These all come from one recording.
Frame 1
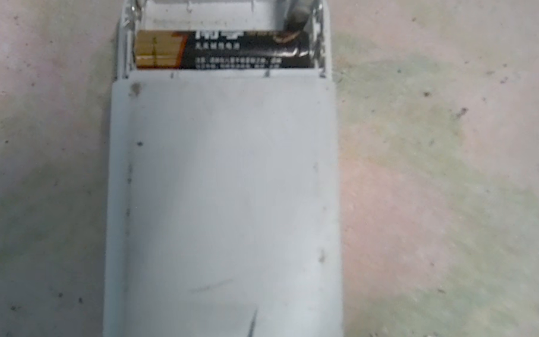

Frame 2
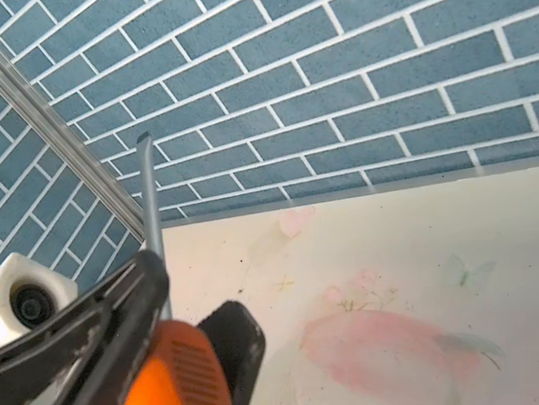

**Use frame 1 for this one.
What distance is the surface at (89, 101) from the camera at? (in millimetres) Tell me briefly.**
Somewhere near 113 mm.

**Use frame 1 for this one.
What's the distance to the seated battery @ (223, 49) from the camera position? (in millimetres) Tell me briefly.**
Looks like 96 mm.

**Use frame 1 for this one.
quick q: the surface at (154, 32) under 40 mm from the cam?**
no

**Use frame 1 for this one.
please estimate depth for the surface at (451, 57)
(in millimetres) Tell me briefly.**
Somewhere near 110 mm.

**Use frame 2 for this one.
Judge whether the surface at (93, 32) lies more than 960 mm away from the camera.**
no

